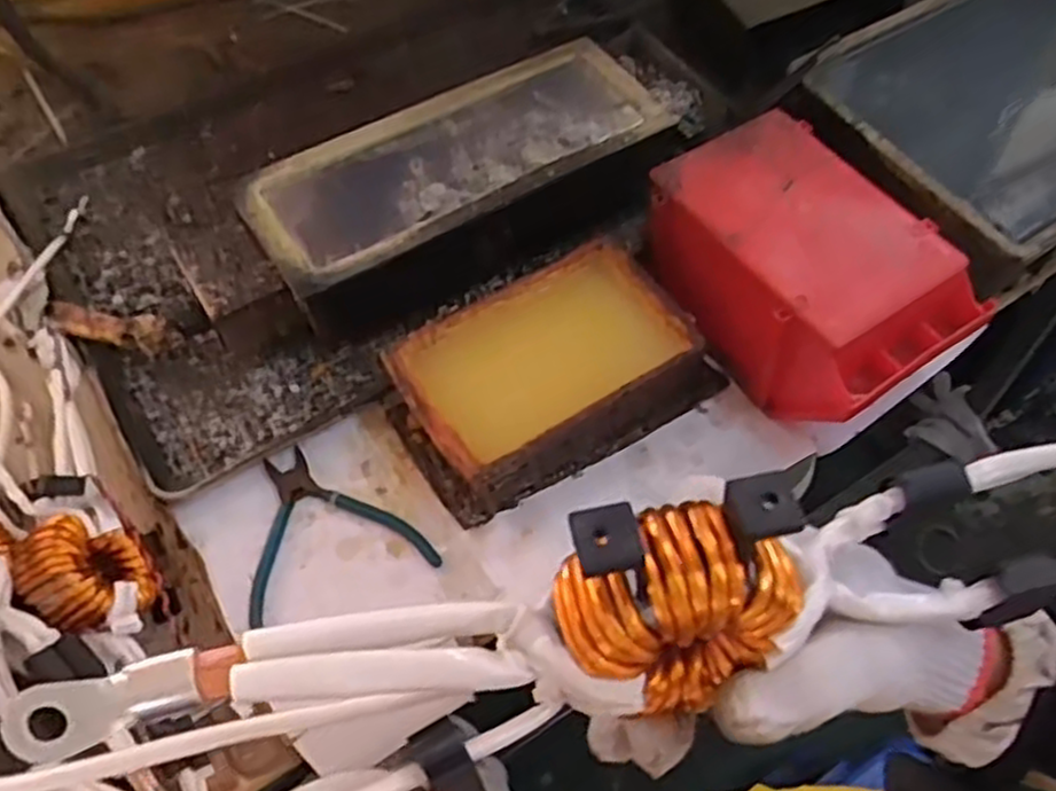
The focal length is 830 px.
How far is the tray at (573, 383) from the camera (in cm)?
62.2
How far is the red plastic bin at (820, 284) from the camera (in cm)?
63.0
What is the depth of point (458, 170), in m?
0.67
